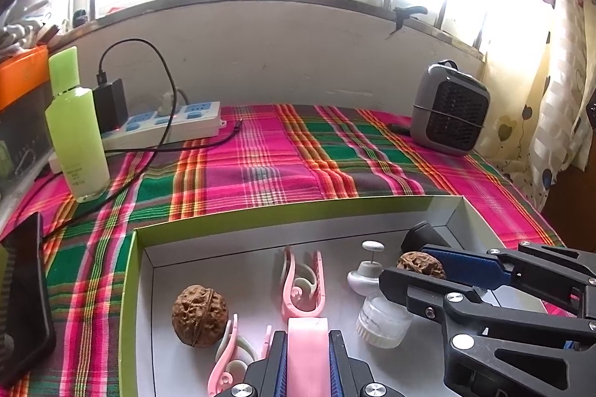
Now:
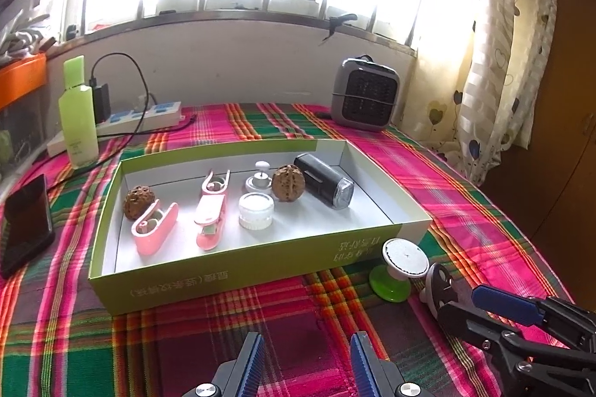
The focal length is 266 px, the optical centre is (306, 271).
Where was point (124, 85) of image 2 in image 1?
[145, 79]
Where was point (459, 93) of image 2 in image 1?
[528, 108]
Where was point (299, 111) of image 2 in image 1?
[369, 121]
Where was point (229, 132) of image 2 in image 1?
[291, 154]
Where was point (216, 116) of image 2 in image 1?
[268, 123]
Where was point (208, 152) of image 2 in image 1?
[282, 216]
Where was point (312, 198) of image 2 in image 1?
hidden
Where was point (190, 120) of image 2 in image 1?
[234, 128]
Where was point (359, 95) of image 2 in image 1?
[447, 113]
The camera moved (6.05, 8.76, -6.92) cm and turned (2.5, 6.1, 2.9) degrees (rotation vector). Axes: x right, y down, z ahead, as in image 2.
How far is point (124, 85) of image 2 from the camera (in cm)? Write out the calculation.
In image 1: (145, 79)
Lens distortion: too large to triangulate
Estimated depth: about 36.3 cm
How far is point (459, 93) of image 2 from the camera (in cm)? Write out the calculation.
In image 1: (528, 108)
Lens distortion: too large to triangulate
Estimated depth: about 53.3 cm
